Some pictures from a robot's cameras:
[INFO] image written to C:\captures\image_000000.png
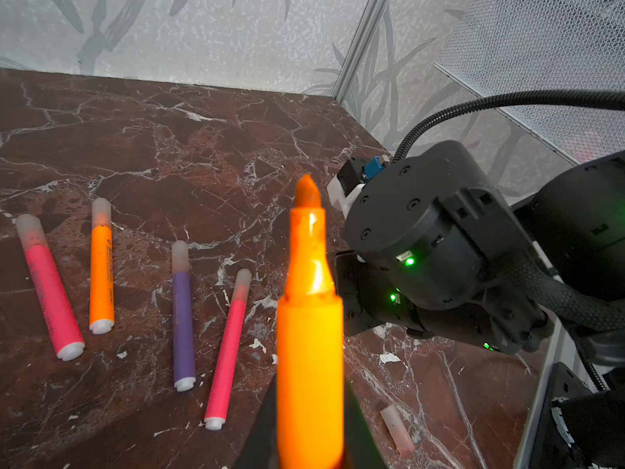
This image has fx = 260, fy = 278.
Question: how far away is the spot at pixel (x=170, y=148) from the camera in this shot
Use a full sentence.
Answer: The distance between the lens and the spot at pixel (x=170, y=148) is 37.3 cm.

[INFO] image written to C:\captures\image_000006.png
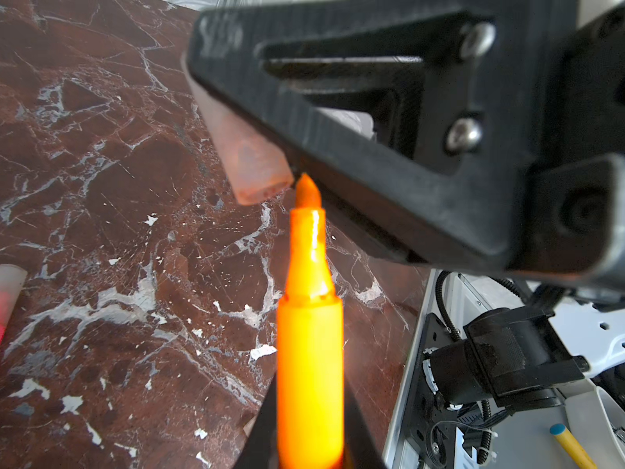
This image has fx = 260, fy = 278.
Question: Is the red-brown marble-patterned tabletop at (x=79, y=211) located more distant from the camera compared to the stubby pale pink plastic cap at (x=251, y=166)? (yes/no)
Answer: Yes.

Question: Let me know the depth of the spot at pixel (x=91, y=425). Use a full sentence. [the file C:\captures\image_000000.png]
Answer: Looking through the camera, the spot at pixel (x=91, y=425) is about 17.9 cm away.

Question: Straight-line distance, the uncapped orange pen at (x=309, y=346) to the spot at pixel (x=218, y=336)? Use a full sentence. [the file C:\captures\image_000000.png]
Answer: The uncapped orange pen at (x=309, y=346) and the spot at pixel (x=218, y=336) are 21.8 cm apart.

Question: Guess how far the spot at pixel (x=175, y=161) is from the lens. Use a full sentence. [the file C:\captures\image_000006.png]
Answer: Seen from the camera, the spot at pixel (x=175, y=161) lies at a depth of 30.7 cm.

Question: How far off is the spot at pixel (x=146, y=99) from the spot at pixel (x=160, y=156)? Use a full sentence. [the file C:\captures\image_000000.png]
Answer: In the real scene, the spot at pixel (x=160, y=156) and the spot at pixel (x=146, y=99) are separated by 13.8 cm, point to point.

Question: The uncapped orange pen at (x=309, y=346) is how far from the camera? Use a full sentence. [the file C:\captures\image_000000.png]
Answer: Along the camera's viewing axis, the uncapped orange pen at (x=309, y=346) is 5.7 cm out.

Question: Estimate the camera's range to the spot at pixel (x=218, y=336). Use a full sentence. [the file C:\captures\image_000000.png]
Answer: The spot at pixel (x=218, y=336) is at a depth of 24.6 cm.

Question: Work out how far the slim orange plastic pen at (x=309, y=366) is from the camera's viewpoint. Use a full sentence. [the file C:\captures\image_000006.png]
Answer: The range from the camera to the slim orange plastic pen at (x=309, y=366) is 5.6 cm.

